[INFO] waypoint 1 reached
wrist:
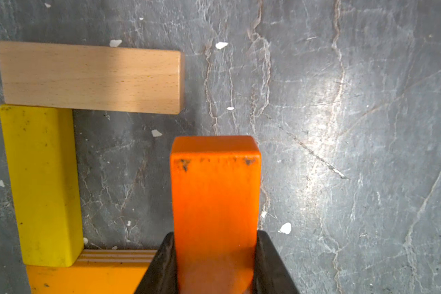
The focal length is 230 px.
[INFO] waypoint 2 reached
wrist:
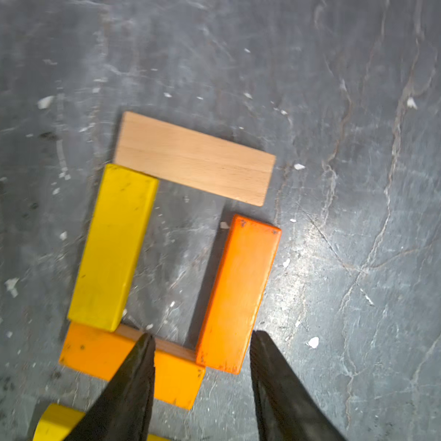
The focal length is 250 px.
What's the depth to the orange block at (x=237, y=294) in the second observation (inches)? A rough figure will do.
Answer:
6
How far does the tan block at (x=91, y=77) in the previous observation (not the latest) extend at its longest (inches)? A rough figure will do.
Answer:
4
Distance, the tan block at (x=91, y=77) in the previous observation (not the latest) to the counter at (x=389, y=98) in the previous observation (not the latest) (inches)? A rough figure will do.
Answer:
6
